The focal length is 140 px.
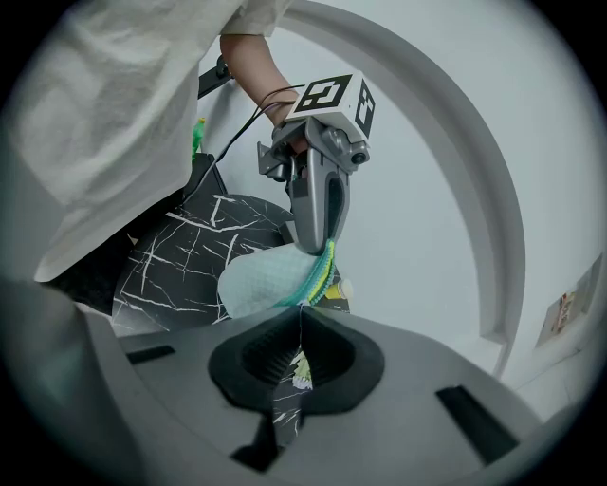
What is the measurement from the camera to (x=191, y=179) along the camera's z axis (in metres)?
0.559

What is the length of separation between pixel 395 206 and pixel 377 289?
0.397 metres

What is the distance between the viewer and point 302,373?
0.303 metres

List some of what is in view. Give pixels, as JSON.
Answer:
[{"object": "pouch", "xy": [266, 280]}]

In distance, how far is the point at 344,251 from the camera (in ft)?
2.172

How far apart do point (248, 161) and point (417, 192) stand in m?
0.844

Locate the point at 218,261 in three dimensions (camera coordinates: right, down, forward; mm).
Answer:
(-214, 55, 322)

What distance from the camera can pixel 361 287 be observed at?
26.65 inches

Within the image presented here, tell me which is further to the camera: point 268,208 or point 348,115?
point 268,208

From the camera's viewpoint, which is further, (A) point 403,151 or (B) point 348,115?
(A) point 403,151

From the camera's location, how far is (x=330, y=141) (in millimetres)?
123

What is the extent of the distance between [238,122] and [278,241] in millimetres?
767

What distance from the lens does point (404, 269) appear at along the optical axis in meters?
0.548

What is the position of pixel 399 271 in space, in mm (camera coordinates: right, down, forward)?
(420, 140, 561)

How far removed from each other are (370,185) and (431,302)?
614 mm

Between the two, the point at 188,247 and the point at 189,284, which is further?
the point at 188,247

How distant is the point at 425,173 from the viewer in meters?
0.404

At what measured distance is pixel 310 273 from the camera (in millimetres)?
143
